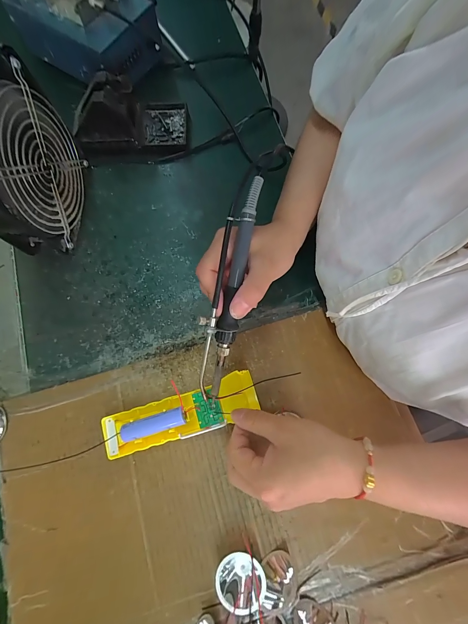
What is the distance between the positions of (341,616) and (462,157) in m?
0.372

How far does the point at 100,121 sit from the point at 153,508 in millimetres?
433

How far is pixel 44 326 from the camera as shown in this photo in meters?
0.319

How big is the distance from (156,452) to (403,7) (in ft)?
1.316

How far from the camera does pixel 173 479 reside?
0.282m

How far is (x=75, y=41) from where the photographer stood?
29.2 cm

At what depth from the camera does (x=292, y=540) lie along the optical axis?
26.6 centimetres

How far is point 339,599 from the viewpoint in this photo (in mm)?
249

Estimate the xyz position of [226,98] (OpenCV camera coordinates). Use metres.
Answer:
(-0.013, -0.344, 0.443)

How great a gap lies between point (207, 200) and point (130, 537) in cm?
38.8

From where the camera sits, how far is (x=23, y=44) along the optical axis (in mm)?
327

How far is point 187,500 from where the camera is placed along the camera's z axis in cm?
27.7

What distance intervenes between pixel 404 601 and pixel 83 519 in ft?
0.996

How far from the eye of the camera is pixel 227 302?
0.808ft

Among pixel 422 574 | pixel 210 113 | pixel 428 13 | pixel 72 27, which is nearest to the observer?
pixel 428 13

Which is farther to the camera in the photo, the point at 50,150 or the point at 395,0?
the point at 50,150

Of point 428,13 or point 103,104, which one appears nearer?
point 428,13

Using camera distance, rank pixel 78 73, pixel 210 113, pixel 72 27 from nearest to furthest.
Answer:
pixel 72 27 → pixel 78 73 → pixel 210 113

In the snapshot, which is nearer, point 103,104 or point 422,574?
point 422,574

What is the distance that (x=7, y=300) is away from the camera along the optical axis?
0.319 m

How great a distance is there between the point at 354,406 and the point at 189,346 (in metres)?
0.194

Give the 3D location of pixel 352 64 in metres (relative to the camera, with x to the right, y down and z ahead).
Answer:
(0.097, -0.202, 0.224)

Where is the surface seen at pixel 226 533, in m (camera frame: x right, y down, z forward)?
(-0.008, 0.220, 0.272)
